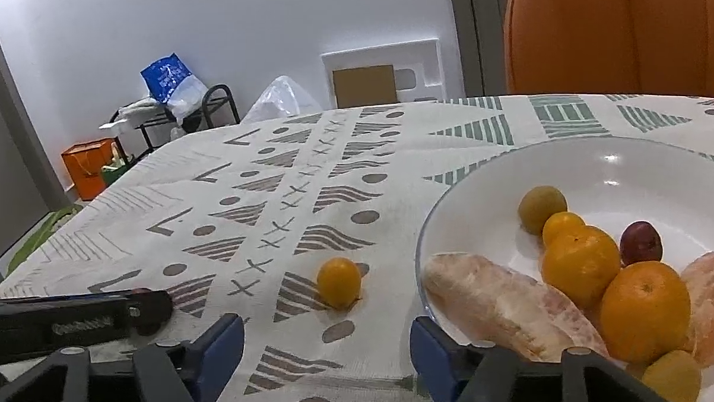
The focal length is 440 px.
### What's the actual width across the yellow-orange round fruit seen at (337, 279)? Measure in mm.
23 mm.

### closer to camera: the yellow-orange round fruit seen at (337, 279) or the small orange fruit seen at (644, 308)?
The small orange fruit.

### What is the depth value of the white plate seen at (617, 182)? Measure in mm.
224 mm.

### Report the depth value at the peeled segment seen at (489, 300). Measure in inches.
6.5 in.

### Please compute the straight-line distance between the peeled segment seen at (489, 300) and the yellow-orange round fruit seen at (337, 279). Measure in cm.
8.7 cm.

